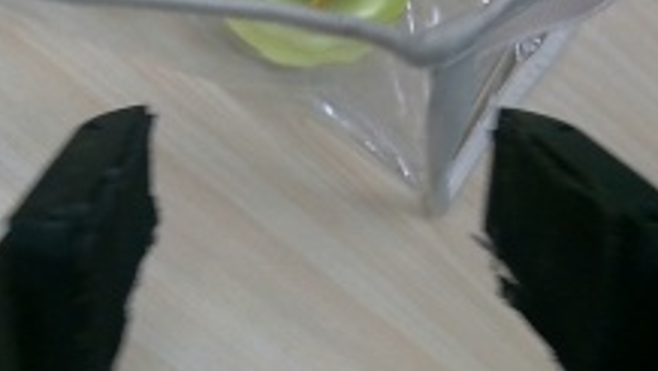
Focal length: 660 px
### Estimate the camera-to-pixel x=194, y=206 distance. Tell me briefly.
31.9 centimetres, roughly.

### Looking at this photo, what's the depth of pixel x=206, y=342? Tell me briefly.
Estimated at 32.7 centimetres.

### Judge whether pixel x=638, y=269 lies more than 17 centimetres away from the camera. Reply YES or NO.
NO.

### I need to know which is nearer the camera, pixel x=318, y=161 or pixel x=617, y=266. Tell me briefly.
It's pixel x=617, y=266.

